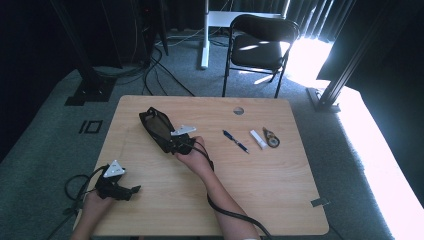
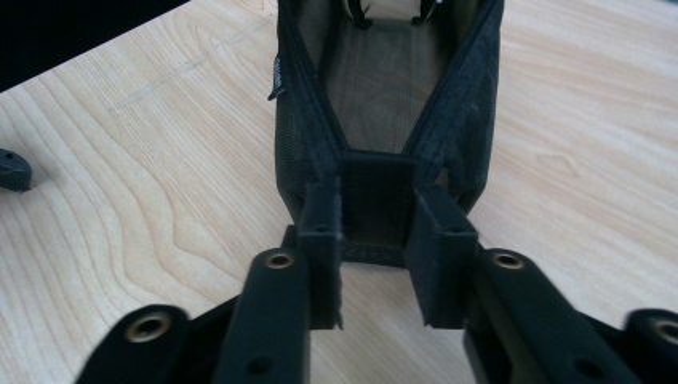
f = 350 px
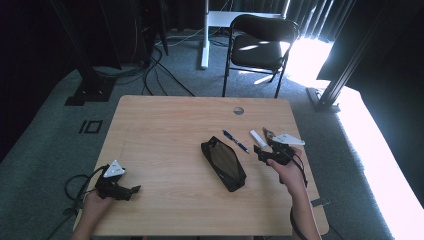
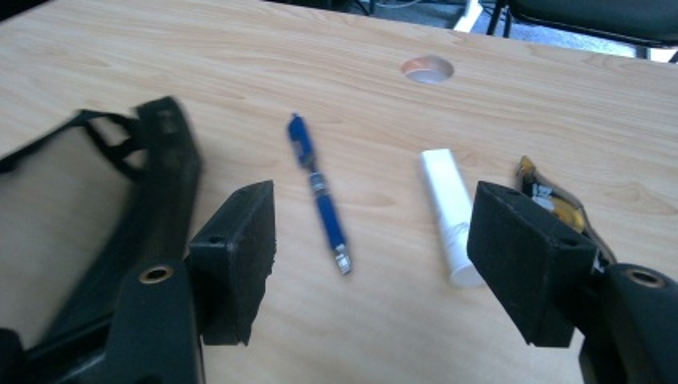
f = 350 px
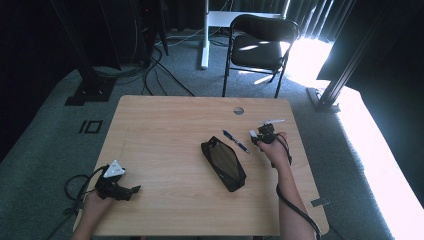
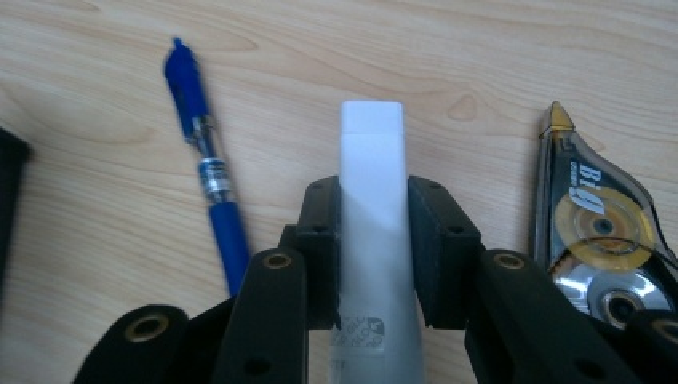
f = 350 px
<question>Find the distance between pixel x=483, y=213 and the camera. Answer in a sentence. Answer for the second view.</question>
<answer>The depth of pixel x=483, y=213 is 6.5 inches.</answer>
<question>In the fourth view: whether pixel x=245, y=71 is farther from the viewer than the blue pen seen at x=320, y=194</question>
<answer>Yes</answer>
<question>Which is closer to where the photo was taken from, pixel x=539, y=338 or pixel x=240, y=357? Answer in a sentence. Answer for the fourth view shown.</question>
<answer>Between pixel x=240, y=357 and pixel x=539, y=338, the nearer to the camera turns out to be pixel x=539, y=338.</answer>
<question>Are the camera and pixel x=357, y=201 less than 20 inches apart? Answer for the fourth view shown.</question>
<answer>Yes</answer>
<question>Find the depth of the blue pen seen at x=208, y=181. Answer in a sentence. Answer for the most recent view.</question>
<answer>The picture puts the blue pen seen at x=208, y=181 at a depth of 5.4 inches.</answer>
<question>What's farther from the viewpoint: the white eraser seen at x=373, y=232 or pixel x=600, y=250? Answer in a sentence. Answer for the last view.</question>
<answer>When the white eraser seen at x=373, y=232 and pixel x=600, y=250 are compared by camera distance, the farther is pixel x=600, y=250.</answer>
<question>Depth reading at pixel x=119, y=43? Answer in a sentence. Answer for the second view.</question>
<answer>The distance between the lens and pixel x=119, y=43 is 10.7 inches.</answer>
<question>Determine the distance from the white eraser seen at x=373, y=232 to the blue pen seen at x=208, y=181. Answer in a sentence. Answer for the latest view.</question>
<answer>The estimated distance from the blue pen seen at x=208, y=181 to the white eraser seen at x=373, y=232 is 3.0 inches.</answer>
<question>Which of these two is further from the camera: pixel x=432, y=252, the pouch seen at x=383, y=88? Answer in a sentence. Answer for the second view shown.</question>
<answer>Seen from the camera, of pixel x=432, y=252 and the pouch seen at x=383, y=88 the further one is the pouch seen at x=383, y=88.</answer>
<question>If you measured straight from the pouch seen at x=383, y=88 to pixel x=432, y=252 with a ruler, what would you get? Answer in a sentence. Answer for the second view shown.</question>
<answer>Going straight from the pouch seen at x=383, y=88 to pixel x=432, y=252 covers 6.0 inches.</answer>
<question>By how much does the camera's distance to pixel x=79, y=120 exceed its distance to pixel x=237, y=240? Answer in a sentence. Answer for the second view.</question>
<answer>From the camera, pixel x=79, y=120 is more distant than pixel x=237, y=240 by 2.2 inches.</answer>
